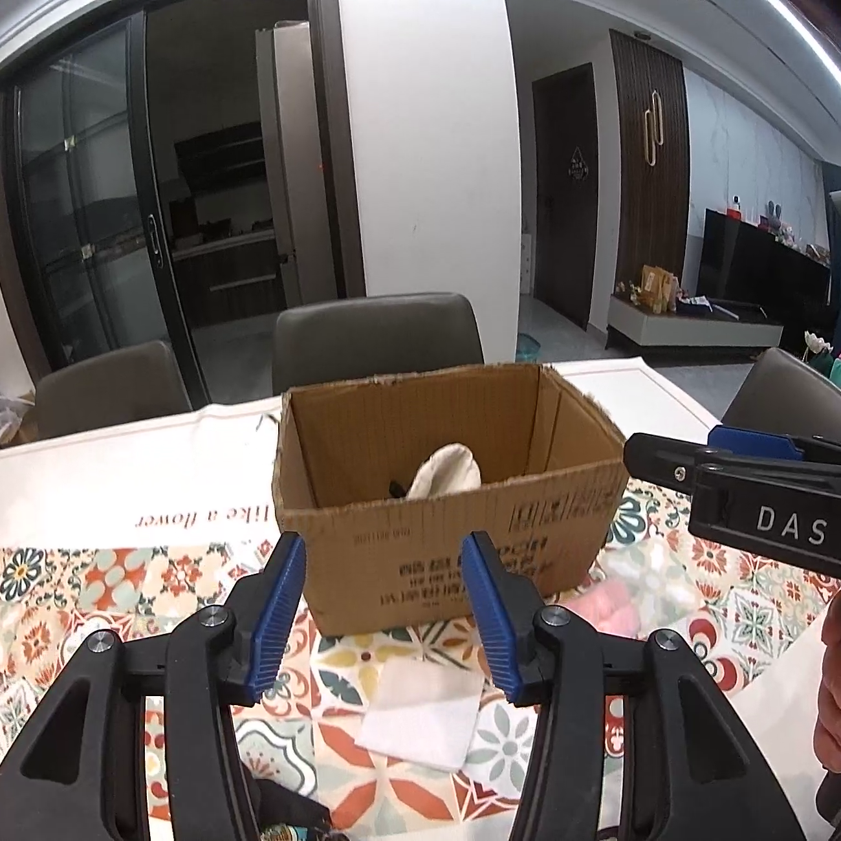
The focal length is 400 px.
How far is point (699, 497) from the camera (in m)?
0.078
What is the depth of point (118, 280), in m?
1.250
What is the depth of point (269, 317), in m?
3.119
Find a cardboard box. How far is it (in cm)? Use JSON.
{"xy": [548, 447], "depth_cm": 34.7}
